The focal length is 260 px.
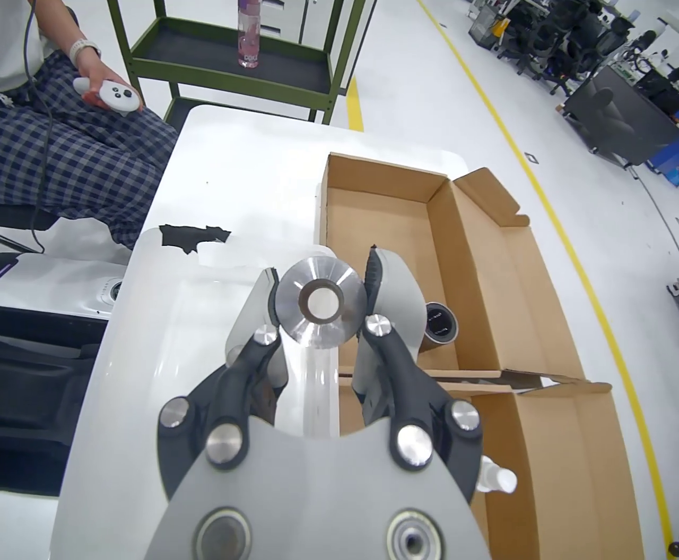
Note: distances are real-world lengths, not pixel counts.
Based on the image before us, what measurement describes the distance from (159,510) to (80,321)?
1.426 ft

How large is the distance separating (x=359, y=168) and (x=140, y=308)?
14.41 inches

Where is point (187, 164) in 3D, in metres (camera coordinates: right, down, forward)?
(-0.239, -0.179, 0.412)

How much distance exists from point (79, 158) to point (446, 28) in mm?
4651

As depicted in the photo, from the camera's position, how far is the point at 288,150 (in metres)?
0.472

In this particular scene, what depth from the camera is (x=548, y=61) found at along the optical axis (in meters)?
3.110

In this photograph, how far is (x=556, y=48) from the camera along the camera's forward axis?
9.487 feet

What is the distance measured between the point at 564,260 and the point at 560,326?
1529mm

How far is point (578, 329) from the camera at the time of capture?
128.2 cm

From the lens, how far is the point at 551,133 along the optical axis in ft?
8.046

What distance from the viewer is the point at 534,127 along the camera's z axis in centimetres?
239.4

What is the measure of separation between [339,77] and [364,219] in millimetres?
641

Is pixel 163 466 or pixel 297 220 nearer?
pixel 163 466

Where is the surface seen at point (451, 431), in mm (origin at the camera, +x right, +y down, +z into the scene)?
(32, 43, 66)

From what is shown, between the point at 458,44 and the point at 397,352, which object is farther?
the point at 458,44

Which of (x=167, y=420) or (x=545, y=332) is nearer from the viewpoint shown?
(x=167, y=420)

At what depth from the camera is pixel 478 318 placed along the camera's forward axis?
1.087 ft

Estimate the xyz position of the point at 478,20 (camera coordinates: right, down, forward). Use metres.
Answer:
(2.139, -3.661, 3.305)

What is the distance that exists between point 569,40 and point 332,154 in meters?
4.805

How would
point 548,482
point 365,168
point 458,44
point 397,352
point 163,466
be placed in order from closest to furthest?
point 163,466
point 397,352
point 548,482
point 365,168
point 458,44

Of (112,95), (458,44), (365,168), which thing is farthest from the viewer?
(458,44)

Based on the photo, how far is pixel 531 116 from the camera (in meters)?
2.517

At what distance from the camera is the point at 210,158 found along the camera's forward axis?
1.404 feet
